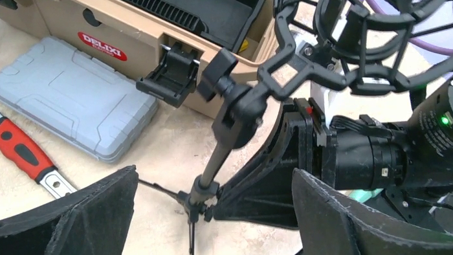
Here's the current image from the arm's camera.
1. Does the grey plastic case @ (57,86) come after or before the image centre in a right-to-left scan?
After
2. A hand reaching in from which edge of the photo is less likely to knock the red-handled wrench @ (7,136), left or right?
Right
